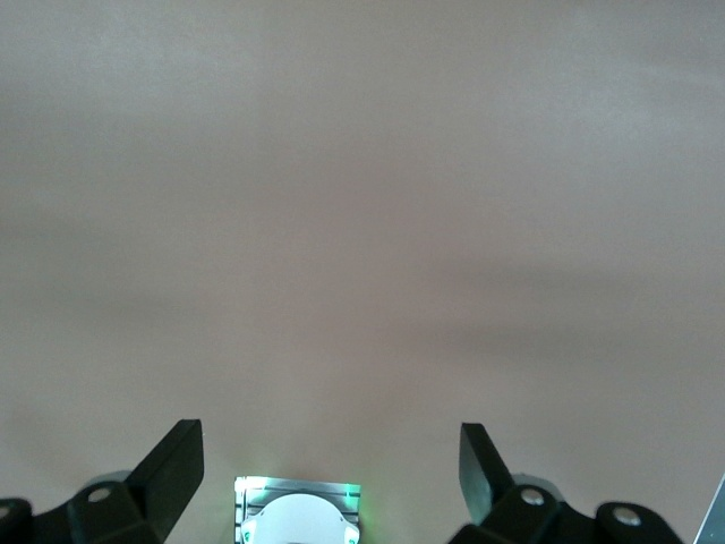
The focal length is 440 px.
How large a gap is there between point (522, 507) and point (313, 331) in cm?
51.5

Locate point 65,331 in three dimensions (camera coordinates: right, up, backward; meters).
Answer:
(-0.410, -0.079, -0.594)

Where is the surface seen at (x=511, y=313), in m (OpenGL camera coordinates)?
(0.201, -0.055, -0.604)

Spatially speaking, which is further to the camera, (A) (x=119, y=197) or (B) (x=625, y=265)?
(B) (x=625, y=265)

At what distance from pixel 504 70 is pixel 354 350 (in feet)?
1.33

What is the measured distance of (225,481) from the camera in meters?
0.67

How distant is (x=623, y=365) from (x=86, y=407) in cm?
78.0

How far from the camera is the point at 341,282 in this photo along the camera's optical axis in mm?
585

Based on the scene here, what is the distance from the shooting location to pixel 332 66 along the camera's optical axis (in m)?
0.51

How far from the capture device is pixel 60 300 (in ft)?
1.91

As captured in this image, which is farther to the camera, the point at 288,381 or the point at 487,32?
the point at 288,381

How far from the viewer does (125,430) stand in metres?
0.64

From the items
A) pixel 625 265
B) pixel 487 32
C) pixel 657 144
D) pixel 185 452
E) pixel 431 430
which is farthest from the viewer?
pixel 431 430

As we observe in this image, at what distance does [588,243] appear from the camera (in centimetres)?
57.8

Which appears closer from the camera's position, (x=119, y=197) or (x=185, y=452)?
(x=185, y=452)

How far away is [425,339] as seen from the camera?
2.006 ft

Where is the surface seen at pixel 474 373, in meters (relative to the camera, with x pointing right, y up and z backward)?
(0.156, -0.143, -0.628)

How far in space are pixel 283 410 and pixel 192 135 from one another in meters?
0.39

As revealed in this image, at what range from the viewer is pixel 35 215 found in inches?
21.60

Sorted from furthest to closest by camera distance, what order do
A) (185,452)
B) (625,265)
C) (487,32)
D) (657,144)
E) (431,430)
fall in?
(431,430) → (625,265) → (657,144) → (487,32) → (185,452)

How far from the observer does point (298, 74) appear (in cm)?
51.2

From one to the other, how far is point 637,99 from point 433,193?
0.27m

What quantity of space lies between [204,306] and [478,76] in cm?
45.4
